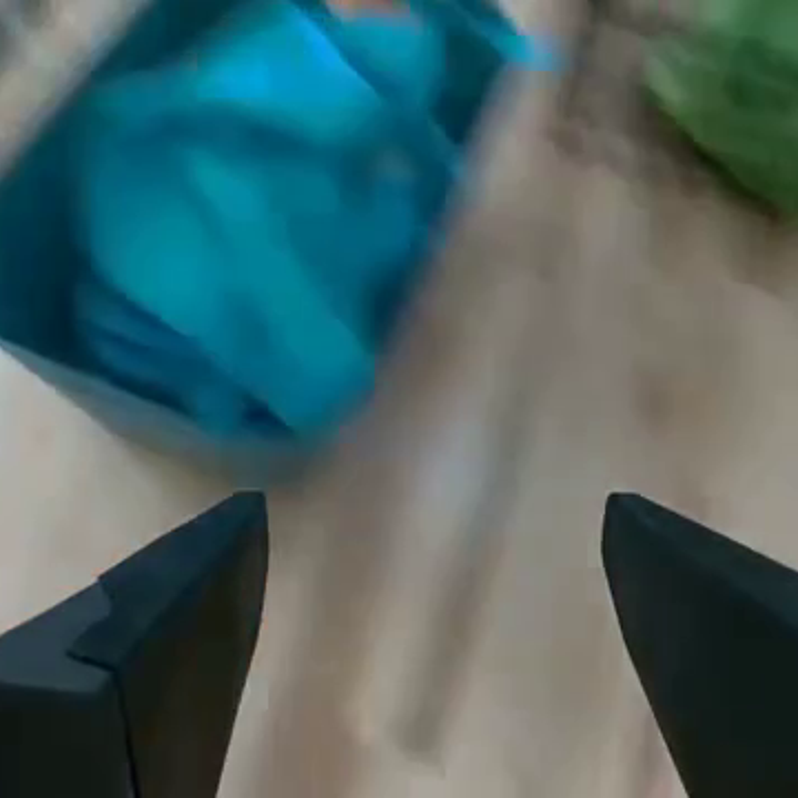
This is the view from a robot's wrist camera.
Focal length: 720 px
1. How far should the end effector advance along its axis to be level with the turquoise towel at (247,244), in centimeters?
About 22.2 cm, forward only.
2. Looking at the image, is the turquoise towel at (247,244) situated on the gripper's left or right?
Left.
